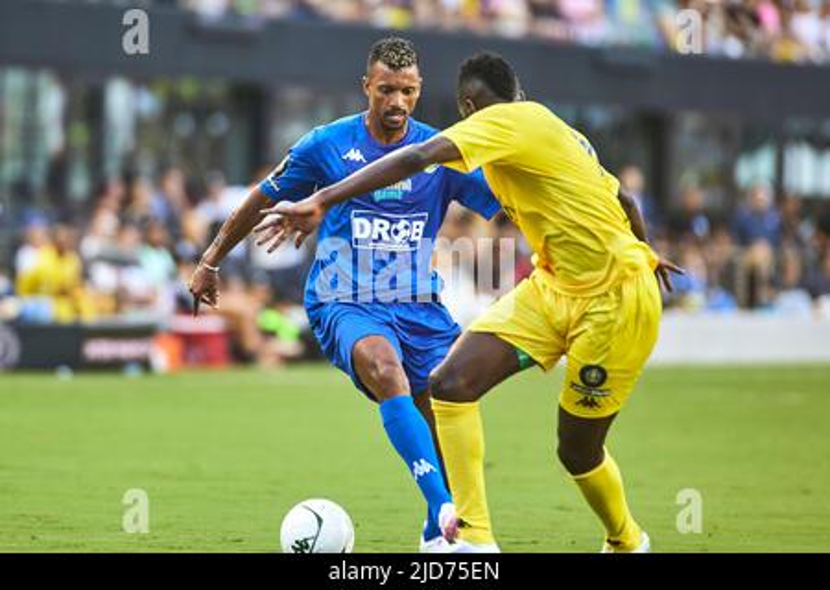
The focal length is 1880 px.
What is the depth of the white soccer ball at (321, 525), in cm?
909.4
